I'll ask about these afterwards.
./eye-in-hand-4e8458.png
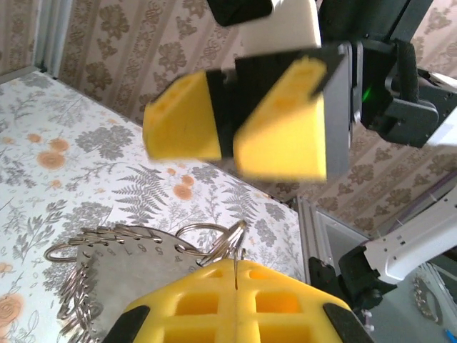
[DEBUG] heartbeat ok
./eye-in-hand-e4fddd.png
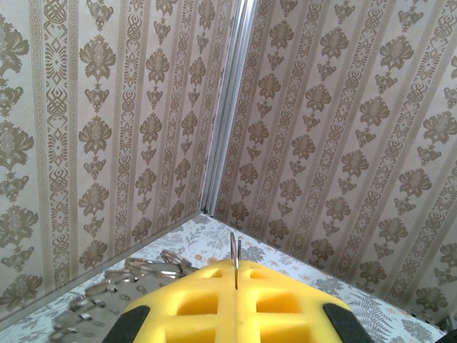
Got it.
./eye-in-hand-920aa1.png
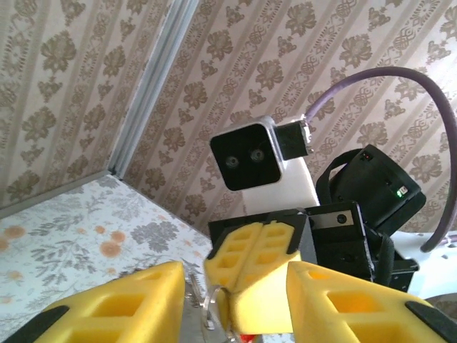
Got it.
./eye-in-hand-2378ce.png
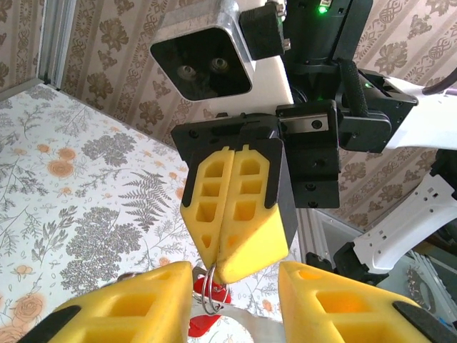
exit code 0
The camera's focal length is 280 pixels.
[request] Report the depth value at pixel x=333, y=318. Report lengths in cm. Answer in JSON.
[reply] {"answer_cm": 5.9}
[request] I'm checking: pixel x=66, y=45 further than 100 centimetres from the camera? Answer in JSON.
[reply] {"answer": false}
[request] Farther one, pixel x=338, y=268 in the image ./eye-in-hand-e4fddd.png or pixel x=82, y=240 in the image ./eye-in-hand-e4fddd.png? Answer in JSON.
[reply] {"answer": "pixel x=338, y=268 in the image ./eye-in-hand-e4fddd.png"}
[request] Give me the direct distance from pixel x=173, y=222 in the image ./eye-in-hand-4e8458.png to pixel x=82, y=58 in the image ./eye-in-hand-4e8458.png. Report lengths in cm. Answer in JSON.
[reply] {"answer_cm": 46.3}
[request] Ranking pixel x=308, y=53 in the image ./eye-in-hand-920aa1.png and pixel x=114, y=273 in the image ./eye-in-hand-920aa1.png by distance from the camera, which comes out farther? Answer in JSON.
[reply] {"answer": "pixel x=308, y=53 in the image ./eye-in-hand-920aa1.png"}
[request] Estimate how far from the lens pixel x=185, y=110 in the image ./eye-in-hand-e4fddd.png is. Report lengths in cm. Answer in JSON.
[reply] {"answer_cm": 71.8}
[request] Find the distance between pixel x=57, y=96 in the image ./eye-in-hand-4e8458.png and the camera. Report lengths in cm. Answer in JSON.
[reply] {"answer_cm": 57.8}
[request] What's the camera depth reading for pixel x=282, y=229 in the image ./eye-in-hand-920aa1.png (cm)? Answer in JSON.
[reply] {"answer_cm": 14.9}
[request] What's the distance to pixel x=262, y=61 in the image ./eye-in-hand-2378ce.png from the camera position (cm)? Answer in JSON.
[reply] {"answer_cm": 14.5}
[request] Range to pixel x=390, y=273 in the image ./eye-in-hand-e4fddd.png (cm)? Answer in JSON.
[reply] {"answer_cm": 73.0}
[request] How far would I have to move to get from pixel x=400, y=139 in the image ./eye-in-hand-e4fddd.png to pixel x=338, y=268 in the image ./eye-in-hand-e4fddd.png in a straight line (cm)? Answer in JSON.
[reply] {"answer_cm": 39.3}
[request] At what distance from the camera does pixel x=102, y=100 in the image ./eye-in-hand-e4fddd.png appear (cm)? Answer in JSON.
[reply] {"answer_cm": 50.2}
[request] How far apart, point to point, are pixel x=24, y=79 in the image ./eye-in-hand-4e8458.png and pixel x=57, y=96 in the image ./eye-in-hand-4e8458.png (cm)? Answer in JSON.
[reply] {"answer_cm": 6.7}
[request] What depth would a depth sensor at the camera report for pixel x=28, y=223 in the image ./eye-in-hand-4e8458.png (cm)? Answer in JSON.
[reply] {"answer_cm": 37.4}
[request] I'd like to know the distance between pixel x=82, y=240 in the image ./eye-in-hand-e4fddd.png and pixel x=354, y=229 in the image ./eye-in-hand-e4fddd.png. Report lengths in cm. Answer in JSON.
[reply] {"answer_cm": 66.7}
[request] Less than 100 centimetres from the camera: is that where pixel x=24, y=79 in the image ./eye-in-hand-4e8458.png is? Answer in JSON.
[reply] {"answer": true}
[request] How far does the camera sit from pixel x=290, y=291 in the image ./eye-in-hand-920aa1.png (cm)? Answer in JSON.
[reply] {"answer_cm": 8.9}
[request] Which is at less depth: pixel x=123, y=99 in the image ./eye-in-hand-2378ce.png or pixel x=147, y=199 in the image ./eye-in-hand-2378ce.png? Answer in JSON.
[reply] {"answer": "pixel x=147, y=199 in the image ./eye-in-hand-2378ce.png"}
